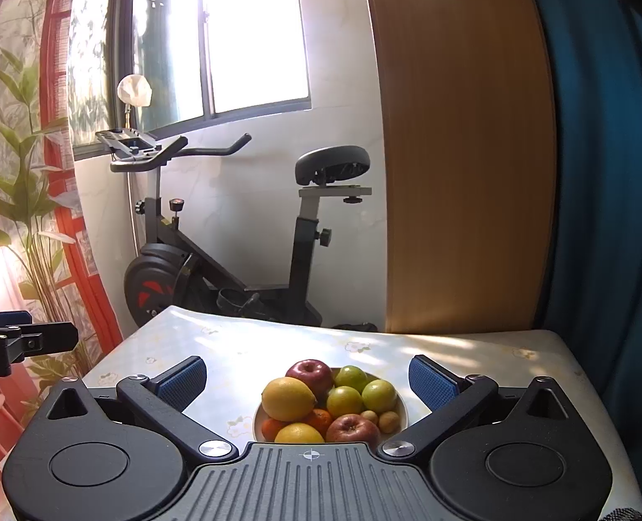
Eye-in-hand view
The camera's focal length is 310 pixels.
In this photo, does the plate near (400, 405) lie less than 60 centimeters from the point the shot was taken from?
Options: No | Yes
Yes
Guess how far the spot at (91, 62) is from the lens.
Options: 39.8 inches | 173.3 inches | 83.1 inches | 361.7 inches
39.8 inches
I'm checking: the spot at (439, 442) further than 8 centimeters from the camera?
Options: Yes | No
No
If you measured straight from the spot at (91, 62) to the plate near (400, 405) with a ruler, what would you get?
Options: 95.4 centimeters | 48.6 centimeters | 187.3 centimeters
187.3 centimeters
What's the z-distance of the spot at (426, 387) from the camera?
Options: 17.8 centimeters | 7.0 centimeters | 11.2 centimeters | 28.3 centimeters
11.2 centimeters
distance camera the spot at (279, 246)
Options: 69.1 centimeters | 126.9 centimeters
126.9 centimeters
